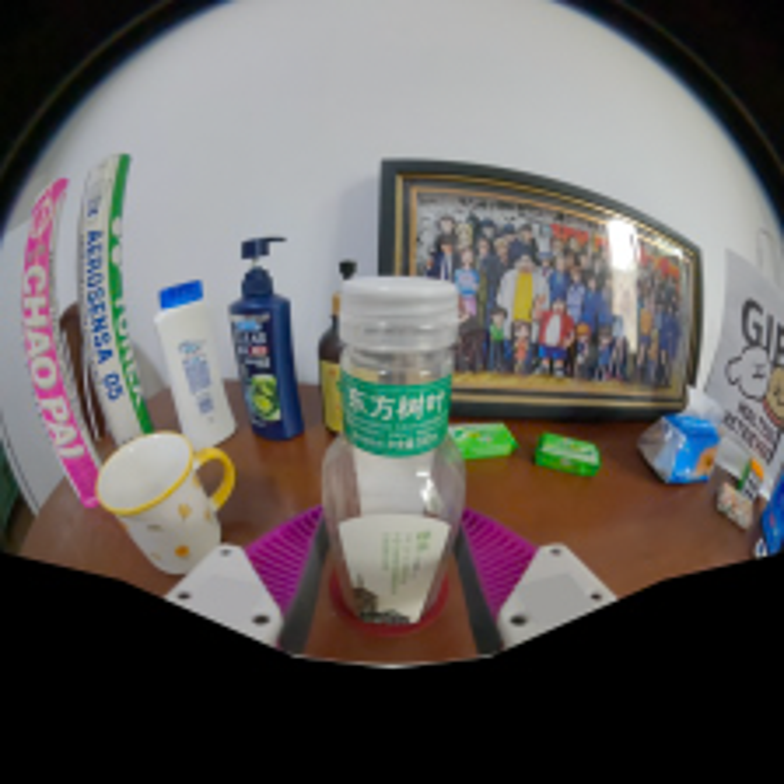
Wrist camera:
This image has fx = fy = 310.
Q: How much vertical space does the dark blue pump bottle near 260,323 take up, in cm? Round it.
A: 22 cm
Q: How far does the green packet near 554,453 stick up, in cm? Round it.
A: 2 cm
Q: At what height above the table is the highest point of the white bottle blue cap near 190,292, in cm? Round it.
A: 20 cm
